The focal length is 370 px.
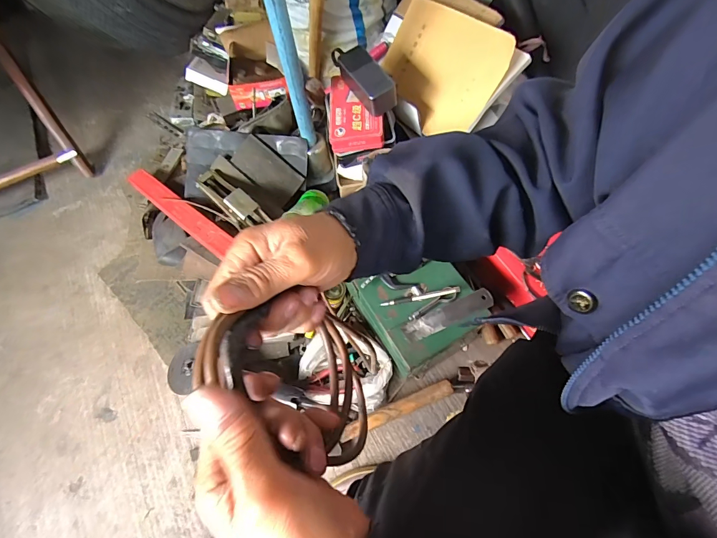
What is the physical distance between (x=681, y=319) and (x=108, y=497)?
839 millimetres

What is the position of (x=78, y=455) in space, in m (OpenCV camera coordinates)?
(-0.499, 0.333, 0.667)

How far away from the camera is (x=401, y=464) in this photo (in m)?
0.290

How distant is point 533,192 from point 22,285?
0.955 meters

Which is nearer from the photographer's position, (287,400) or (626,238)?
(626,238)

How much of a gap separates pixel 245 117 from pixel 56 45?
60.0 centimetres

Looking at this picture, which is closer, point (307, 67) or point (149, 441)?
point (149, 441)

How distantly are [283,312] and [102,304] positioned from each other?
70.3cm

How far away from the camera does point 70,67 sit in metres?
0.955

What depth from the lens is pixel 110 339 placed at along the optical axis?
29.25 inches

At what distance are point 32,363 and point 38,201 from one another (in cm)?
37.1

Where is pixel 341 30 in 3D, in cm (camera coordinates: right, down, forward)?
(-3.0, -43.9, 69.0)

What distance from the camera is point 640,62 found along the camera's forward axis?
227 millimetres

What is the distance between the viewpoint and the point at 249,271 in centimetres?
23.1

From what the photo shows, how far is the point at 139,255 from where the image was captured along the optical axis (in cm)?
80.0

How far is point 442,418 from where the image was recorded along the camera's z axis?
2.192 ft

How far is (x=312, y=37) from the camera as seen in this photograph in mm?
673

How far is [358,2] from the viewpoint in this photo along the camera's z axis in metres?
0.640

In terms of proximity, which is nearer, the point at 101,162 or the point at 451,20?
the point at 451,20

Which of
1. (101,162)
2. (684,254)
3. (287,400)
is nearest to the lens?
(684,254)

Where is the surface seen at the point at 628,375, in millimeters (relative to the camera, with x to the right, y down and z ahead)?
(135, 53, 187)

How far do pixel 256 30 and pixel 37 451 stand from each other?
860 mm

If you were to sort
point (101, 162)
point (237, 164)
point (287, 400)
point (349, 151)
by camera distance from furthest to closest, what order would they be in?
point (101, 162) > point (237, 164) > point (349, 151) > point (287, 400)
